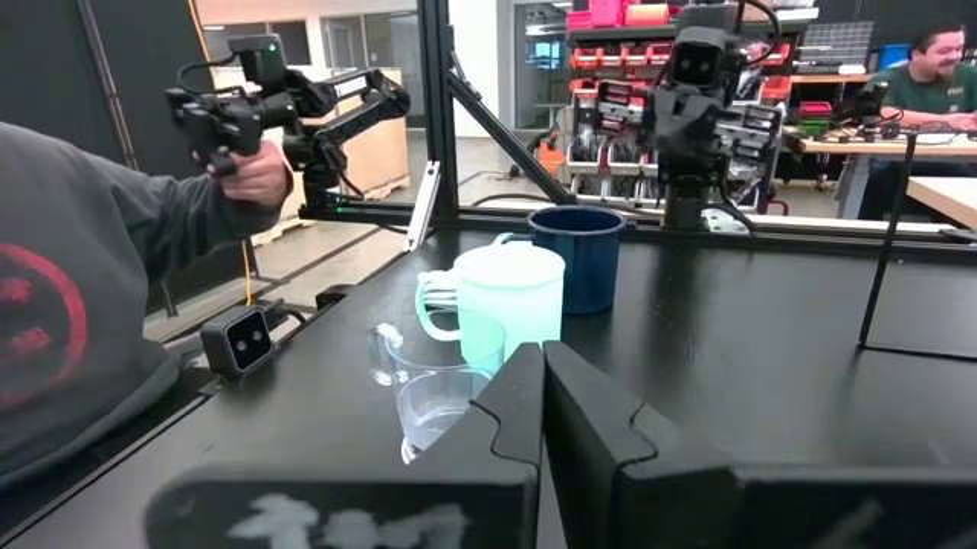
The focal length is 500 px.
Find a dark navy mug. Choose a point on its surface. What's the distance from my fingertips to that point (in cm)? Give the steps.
Where the fingertips would meet: at (540, 361), depth ≈ 10.9 cm
Dark navy mug: at (591, 249), depth ≈ 47.3 cm
Ahead = object depth − fingertip depth = 47.3 − 10.9 = 36.4 cm
Right of the fingertips ≈ 8.4 cm
Down from the fingertips ≈ -4.5 cm
Straight-line distance = √(ahead² + right² + down²) = √(36.4² + 8.4² + (-4.5)²) = 37.6 cm
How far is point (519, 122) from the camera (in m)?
4.612
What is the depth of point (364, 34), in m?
4.267
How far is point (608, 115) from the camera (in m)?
0.540
